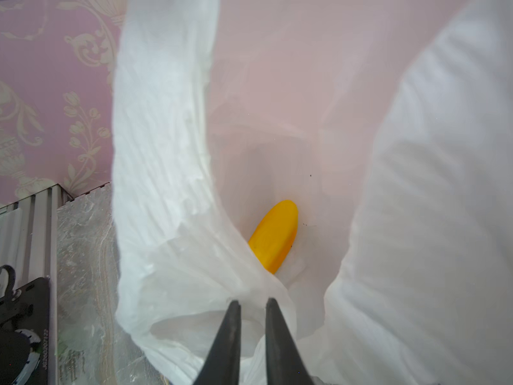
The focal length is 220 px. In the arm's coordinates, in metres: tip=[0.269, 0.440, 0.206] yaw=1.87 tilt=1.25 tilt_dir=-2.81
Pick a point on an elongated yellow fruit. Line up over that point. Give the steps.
Elongated yellow fruit: pixel (270, 242)
Where the gripper would land: (266, 376)
Gap right in the image ≈ 0.013 m
Gap up in the image ≈ 0.127 m
Image right, in the arm's axes = (cos(yaw), sin(yaw)) = (cos(1.87), sin(1.87)) = (-0.295, 0.956)
Image up, in the arm's axes = (-sin(yaw), cos(yaw)) = (-0.956, -0.295)
Move = gap right × image right + gap up × image up = 0.013 × (-0.295, 0.956) + 0.127 × (-0.956, -0.295) = (-0.125, -0.025) m
Goal = tip + move = (0.269, 0.440) + (-0.125, -0.025) = (0.144, 0.415) m
Distance to move = √((-0.125)² + (-0.025)²) = 0.127 m
Already lined up (within 0.02 m)? 0.127 ≥ 0.02, so no
